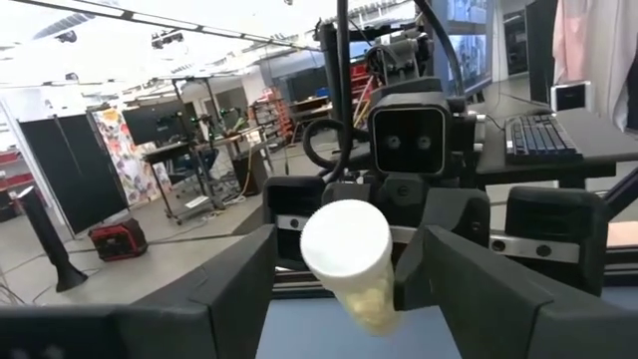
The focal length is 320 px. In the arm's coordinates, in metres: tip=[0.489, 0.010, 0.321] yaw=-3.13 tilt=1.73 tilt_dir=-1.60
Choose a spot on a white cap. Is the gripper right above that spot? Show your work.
White cap: pixel (346, 239)
Going straight down, the gripper lands at: (351, 238)
Gap right in the picture ≈ -0.001 m
Gap up in the picture ≈ -0.004 m
Picture right, in the arm's axes = (cos(yaw), sin(yaw)) = (cos(-3.13), sin(-3.13)) = (-1.000, -0.012)
Picture up, in the arm's axes = (-sin(yaw), cos(yaw)) = (0.012, -1.000)
Move = gap right × picture right + gap up × picture up = -0.001 × (-1.000, -0.012) + (-0.004) × (0.012, -1.000) = (0.001, 0.004) m
Goal = tip + move = (0.489, 0.010) + (0.001, 0.004) = (0.490, 0.014) m
Length of the move = √(0.001² + 0.004²) = 0.004 m
Lined up (within 0.02 m)? 0.004 < 0.02, so yes
